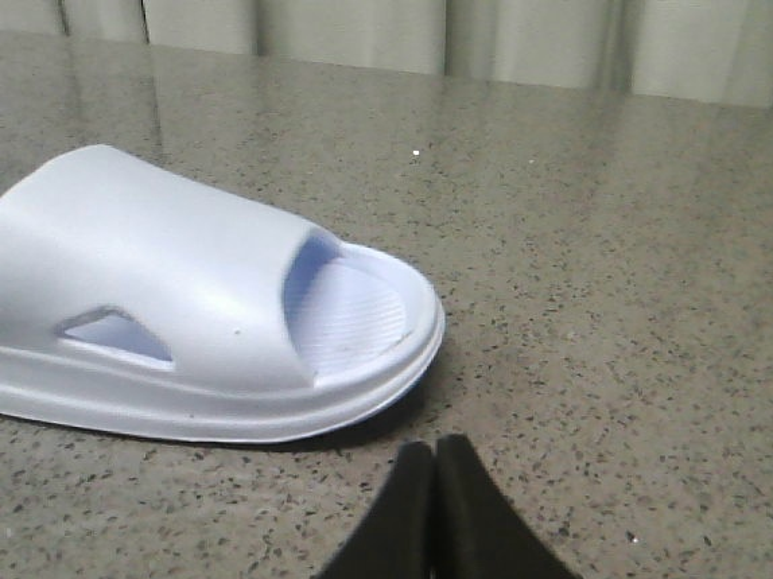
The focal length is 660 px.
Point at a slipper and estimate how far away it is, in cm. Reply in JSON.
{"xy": [189, 323], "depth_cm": 17.8}
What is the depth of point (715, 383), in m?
0.237
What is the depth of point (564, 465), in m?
0.197
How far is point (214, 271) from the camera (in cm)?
18.7
